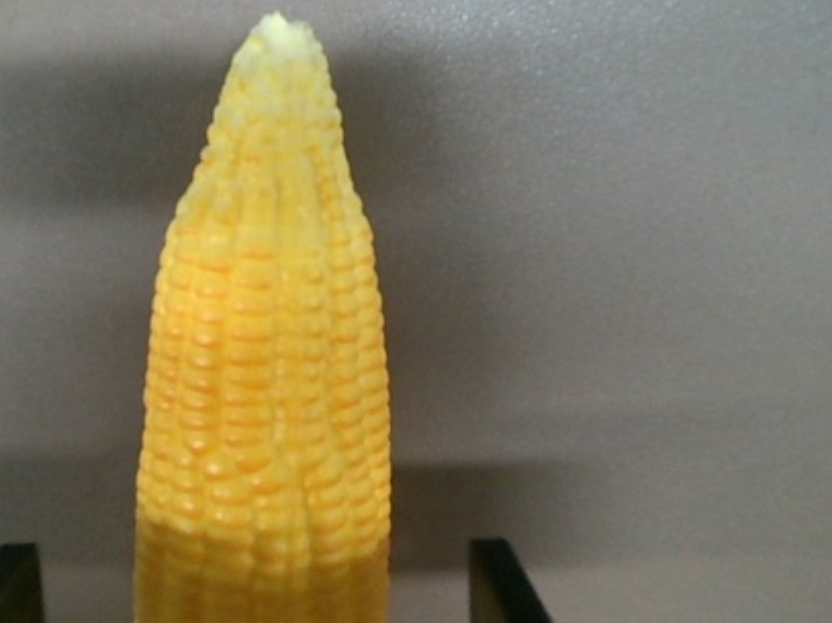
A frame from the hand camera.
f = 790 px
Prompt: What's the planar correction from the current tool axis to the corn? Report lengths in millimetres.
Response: 4mm right, 44mm up

